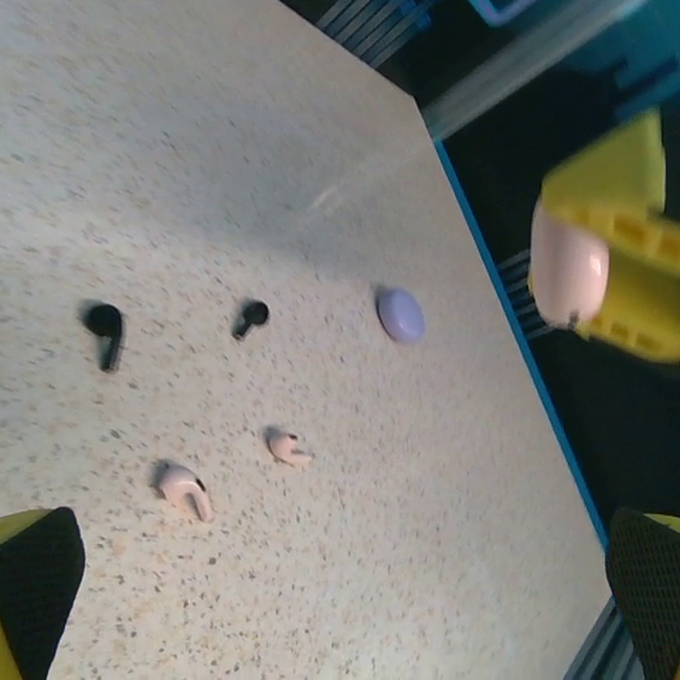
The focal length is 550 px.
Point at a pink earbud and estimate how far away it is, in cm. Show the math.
Position in the image: (177, 482)
Opposite edges: (163, 473), (212, 510)
Span in pixels = sqrt((212 - 163)^2 + (510 - 473)^2) = 61 px
True span ≈ 2.8 cm
Distance = focal length * true span / span in pixels = 550 * 2.8 / 61 = 25.2 cm
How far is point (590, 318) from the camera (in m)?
0.193
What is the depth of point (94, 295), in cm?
26.7
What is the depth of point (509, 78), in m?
0.785
